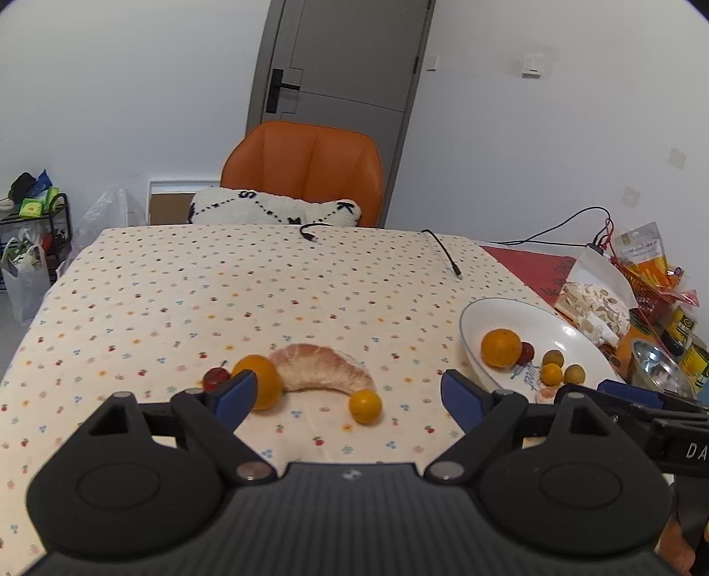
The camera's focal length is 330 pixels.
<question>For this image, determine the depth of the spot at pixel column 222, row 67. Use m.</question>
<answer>About 1.23m.</answer>
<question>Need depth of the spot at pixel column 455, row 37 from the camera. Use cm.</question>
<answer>About 122cm.</answer>
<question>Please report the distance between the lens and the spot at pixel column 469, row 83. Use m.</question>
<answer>About 1.21m.</answer>
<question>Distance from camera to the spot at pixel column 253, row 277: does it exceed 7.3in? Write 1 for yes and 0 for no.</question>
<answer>1</answer>
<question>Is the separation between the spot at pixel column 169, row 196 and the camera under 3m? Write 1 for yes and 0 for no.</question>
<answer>1</answer>
